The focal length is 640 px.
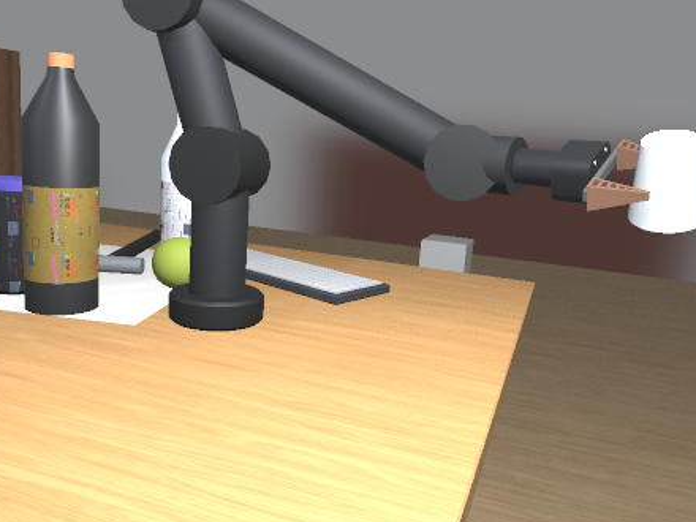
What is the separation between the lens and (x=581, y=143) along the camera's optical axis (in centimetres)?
71.3

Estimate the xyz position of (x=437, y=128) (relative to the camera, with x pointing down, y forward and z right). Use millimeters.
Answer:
(-158, 760, 107)

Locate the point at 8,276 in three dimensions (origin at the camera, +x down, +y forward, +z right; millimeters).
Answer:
(19, 828, -447)

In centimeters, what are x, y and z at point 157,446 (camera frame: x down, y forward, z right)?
(13.9, 47.7, -14.3)

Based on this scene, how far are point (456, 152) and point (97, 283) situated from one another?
0.477 m

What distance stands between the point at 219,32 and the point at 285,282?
0.386 metres

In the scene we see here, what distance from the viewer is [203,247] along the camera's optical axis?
2.490 ft

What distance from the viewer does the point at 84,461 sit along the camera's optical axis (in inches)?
17.69

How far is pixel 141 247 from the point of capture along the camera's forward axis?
114.0cm

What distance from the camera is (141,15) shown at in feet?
2.331

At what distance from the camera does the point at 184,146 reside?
0.726m

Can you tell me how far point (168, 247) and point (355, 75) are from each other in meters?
0.365

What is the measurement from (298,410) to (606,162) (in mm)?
433

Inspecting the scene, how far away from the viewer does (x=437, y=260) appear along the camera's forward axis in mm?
1986

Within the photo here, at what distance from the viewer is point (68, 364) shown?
62.0cm

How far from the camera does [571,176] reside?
2.243 ft
